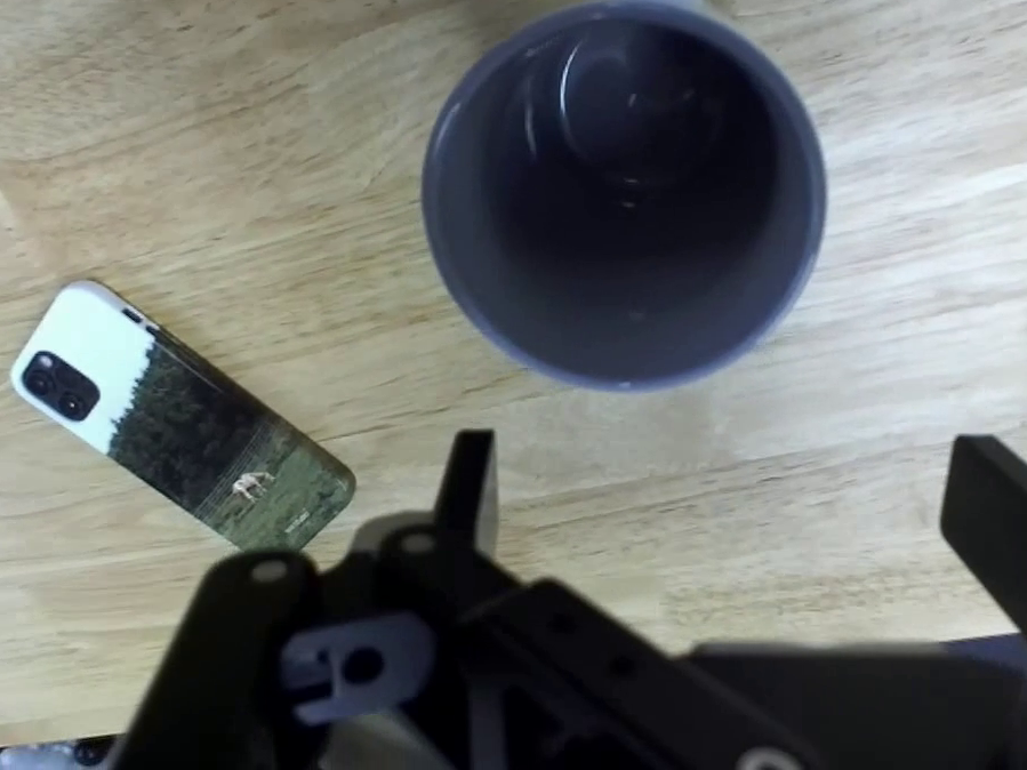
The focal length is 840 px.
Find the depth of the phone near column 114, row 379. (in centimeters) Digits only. 36.4
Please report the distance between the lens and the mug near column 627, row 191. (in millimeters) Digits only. 301
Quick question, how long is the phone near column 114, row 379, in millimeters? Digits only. 149
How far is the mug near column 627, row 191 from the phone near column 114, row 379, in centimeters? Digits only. 23.8
